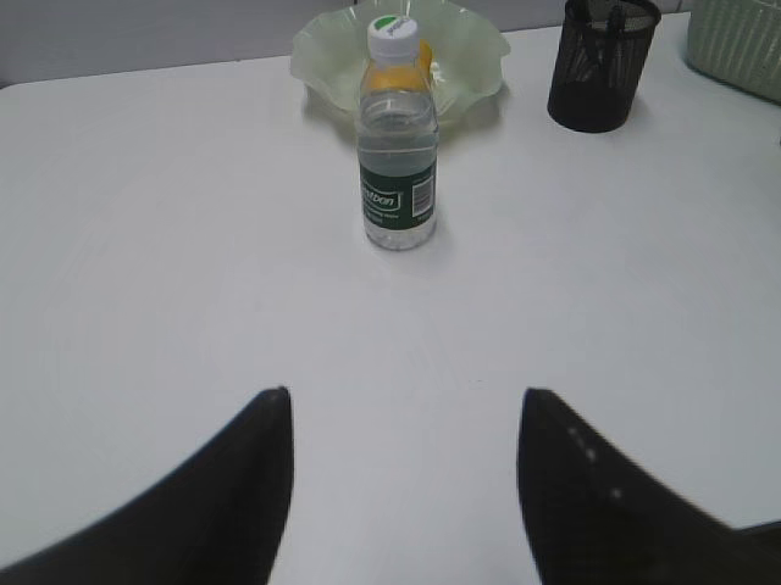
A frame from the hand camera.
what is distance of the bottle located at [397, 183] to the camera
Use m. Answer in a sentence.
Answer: The bottle sits about 0.423 meters away.
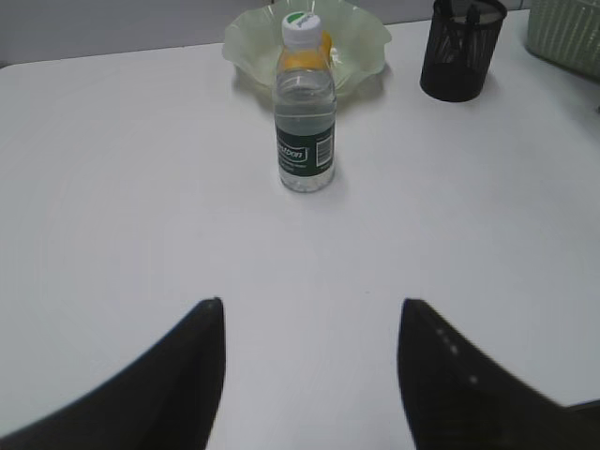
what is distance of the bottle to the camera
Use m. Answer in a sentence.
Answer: The bottle sits about 0.412 meters away.
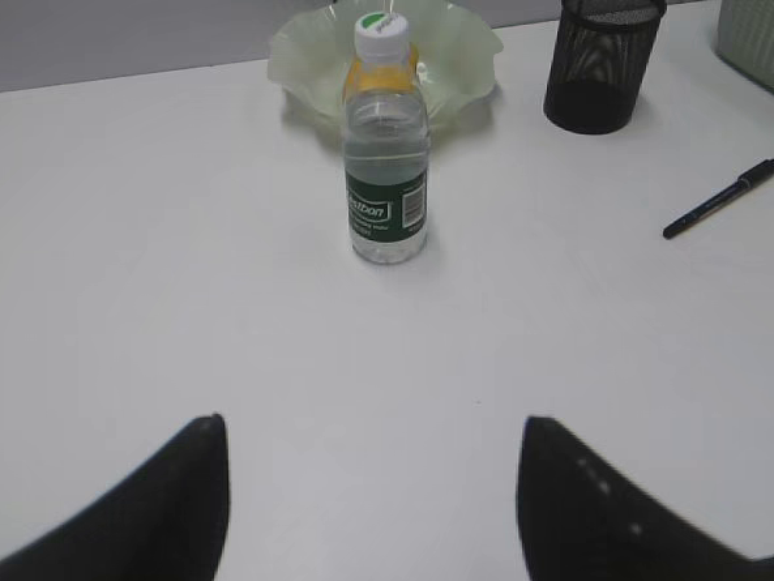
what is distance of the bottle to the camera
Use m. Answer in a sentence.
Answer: The bottle sits about 0.408 meters away.
